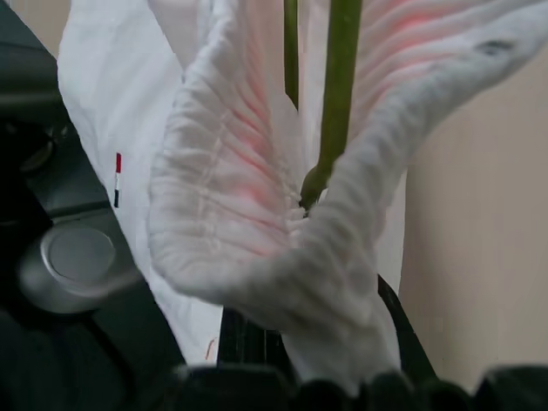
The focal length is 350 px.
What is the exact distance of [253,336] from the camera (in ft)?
0.258

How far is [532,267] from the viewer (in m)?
0.220

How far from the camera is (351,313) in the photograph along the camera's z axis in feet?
0.278

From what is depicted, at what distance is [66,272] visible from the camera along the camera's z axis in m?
0.338

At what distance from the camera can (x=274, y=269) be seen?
0.081 meters

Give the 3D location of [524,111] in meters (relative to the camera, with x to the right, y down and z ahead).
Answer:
(0.167, -0.063, 0.229)

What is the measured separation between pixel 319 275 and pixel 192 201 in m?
0.040

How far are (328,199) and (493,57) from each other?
0.055 meters

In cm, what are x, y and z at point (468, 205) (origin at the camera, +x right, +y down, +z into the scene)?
(12.6, 0.0, 22.3)

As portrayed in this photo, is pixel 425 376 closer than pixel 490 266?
Yes

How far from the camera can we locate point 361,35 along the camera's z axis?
0.098 m

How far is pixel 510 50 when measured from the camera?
86 mm

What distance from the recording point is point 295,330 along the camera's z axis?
8.4cm

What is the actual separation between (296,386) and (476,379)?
0.675 feet

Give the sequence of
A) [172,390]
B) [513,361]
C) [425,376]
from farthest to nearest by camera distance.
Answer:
1. [513,361]
2. [425,376]
3. [172,390]

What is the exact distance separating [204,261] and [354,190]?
0.042 m

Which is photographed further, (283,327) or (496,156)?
(496,156)

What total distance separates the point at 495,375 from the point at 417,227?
0.574 ft

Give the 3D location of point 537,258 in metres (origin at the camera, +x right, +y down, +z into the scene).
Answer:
(0.170, 0.034, 0.220)

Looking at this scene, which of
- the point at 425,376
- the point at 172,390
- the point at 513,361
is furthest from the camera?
the point at 513,361

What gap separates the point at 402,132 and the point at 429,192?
0.505ft

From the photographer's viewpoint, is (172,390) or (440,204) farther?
(440,204)

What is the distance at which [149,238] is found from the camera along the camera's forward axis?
93 millimetres
